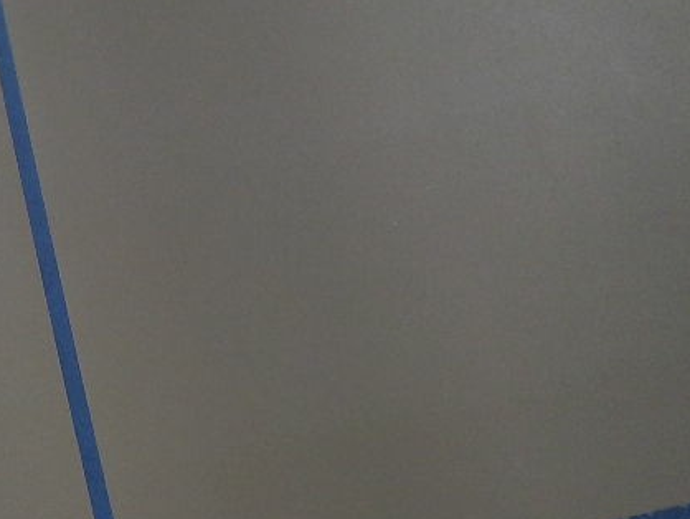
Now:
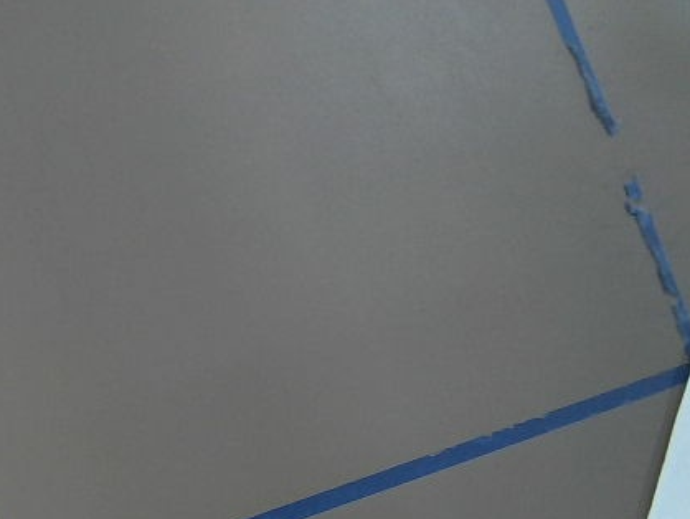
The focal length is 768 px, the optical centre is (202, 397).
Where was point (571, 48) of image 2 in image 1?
out of view
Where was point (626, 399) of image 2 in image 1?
out of view
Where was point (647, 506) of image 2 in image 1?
out of view
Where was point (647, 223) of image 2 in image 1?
out of view
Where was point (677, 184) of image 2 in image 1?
out of view
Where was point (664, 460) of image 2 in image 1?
out of view
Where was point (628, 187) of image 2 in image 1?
out of view
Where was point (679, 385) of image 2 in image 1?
out of view
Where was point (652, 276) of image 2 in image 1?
out of view
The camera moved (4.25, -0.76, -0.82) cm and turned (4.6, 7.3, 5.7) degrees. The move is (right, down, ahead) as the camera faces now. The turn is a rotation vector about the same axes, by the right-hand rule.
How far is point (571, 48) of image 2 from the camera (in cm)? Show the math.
Same point in image 1: out of view, so can't triangulate
Depth by eye ≈ 45.1 cm
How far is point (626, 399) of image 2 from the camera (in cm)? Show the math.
Same point in image 1: out of view, so can't triangulate
Depth by eye ≈ 42.7 cm
